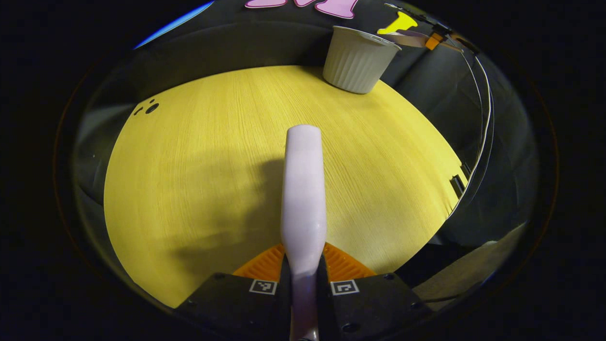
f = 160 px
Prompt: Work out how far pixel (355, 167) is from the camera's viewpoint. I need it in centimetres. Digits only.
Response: 24.8

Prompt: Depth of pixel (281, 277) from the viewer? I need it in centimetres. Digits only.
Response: 7.8

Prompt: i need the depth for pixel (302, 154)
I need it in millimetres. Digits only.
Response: 130

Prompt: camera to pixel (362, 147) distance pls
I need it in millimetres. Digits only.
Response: 275

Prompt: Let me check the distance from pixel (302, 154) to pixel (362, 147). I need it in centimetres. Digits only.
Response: 18.8

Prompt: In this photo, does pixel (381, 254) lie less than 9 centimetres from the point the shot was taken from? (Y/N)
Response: N

